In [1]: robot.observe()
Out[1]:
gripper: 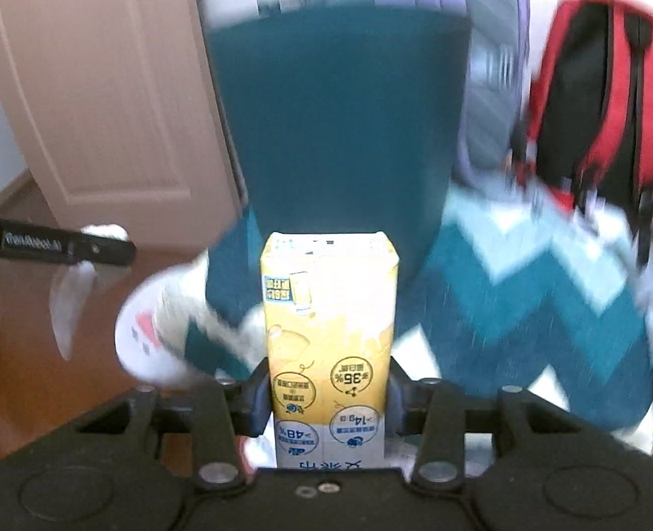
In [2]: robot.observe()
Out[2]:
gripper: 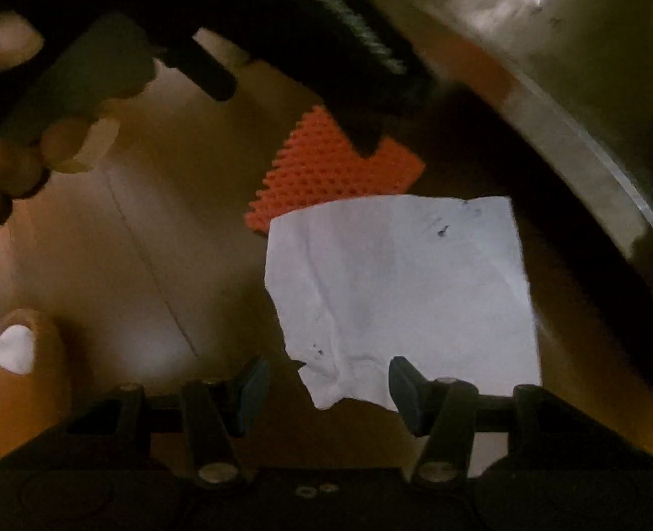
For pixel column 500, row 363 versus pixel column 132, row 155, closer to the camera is pixel column 500, row 363.
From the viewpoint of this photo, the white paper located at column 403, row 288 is 21.5 centimeters away.
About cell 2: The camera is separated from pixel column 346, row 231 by 22.1 centimeters.
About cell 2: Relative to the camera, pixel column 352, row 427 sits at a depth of 20.9 centimeters.
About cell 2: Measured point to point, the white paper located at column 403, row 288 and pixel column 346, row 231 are 4.8 centimeters apart.
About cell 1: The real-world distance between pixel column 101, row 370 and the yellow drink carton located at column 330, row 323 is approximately 96.0 centimeters.
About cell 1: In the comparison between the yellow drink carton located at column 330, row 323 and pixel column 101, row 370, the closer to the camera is the yellow drink carton located at column 330, row 323.
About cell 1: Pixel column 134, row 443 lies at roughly 6.0 centimeters from the camera.
